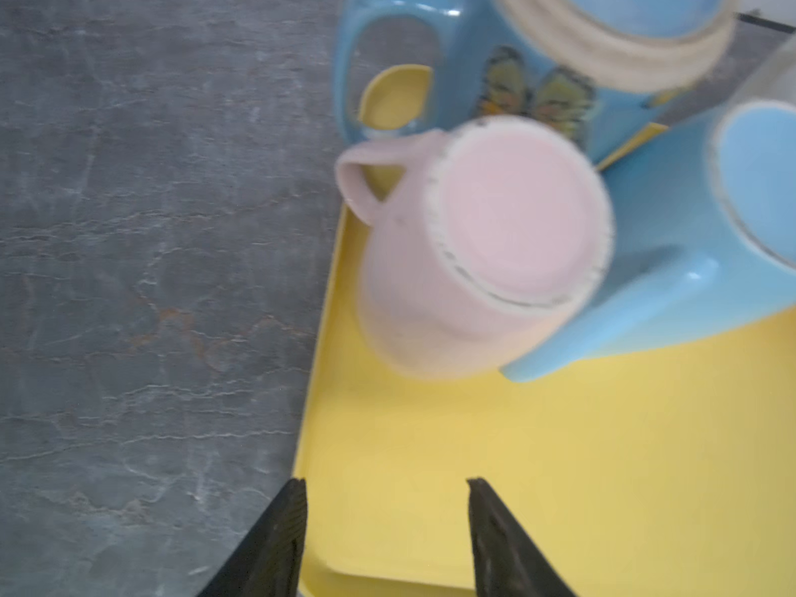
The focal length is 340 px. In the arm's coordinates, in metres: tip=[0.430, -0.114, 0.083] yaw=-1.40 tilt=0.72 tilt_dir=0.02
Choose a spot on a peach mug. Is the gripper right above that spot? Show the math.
Peach mug: at (486, 261)
Going straight down, the gripper lands at: (364, 449)
Error right in the picture ≈ 0.022 m
Error up in the picture ≈ 0.056 m
Picture right, in the arm's axes = (cos(yaw), sin(yaw)) = (cos(-1.40), sin(-1.40)) = (0.170, -0.985)
Picture up, in the arm's axes = (-sin(yaw), cos(yaw)) = (0.985, 0.170)
Move = error right × picture right + error up × picture up = 0.022 × (0.170, -0.985) + 0.056 × (0.985, 0.170) = (0.059, -0.012) m
Goal = tip + move = (0.430, -0.114) + (0.059, -0.012) = (0.489, -0.126) m
Distance to move = √(0.059² + (-0.012)²) = 0.060 m
Lined up (within 0.02 m)? 0.060 ≥ 0.02, so no
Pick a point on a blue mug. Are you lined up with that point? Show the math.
Blue mug: at (744, 210)
Going straight down, the gripper lands at: (364, 449)
Error right in the picture ≈ 0.101 m
Error up in the picture ≈ 0.073 m
Picture right, in the arm's axes = (cos(yaw), sin(yaw)) = (cos(-1.40), sin(-1.40)) = (0.170, -0.985)
Picture up, in the arm's axes = (-sin(yaw), cos(yaw)) = (0.985, 0.170)
Move = error right × picture right + error up × picture up = 0.101 × (0.170, -0.985) + 0.073 × (0.985, 0.170) = (0.089, -0.087) m
Goal = tip + move = (0.430, -0.114) + (0.089, -0.087) = (0.519, -0.201) m
Distance to move = √(0.089² + (-0.087)²) = 0.124 m
Lined up (within 0.02 m)? 0.124 ≥ 0.02, so no
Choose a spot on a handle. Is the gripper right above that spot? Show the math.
Handle: at (680, 271)
Going straight down, the gripper lands at: (364, 449)
Error right in the picture ≈ 0.090 m
Error up in the picture ≈ 0.059 m
Picture right, in the arm's axes = (cos(yaw), sin(yaw)) = (cos(-1.40), sin(-1.40)) = (0.170, -0.985)
Picture up, in the arm's axes = (-sin(yaw), cos(yaw)) = (0.985, 0.170)
Move = error right × picture right + error up × picture up = 0.090 × (0.170, -0.985) + 0.059 × (0.985, 0.170) = (0.073, -0.079) m
Goal = tip + move = (0.430, -0.114) + (0.073, -0.079) = (0.503, -0.193) m
Distance to move = √(0.073² + (-0.079)²) = 0.108 m
Lined up (within 0.02 m)? 0.108 ≥ 0.02, so no
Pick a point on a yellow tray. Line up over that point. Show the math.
Yellow tray: at (680, 468)
Going straight down, the gripper lands at: (364, 449)
Error right in the picture ≈ 0.174 m
Error up in the picture ≈ -0.014 m
Picture right, in the arm's axes = (cos(yaw), sin(yaw)) = (cos(-1.40), sin(-1.40)) = (0.170, -0.985)
Picture up, in the arm's axes = (-sin(yaw), cos(yaw)) = (0.985, 0.170)
Move = error right × picture right + error up × picture up = 0.174 × (0.170, -0.985) + (-0.014) × (0.985, 0.170) = (0.016, -0.174) m
Goal = tip + move = (0.430, -0.114) + (0.016, -0.174) = (0.446, -0.288) m
Distance to move = √(0.016² + (-0.174)²) = 0.175 m
Lined up to begin with (within 0.02 m)? 0.175 ≥ 0.02, so no
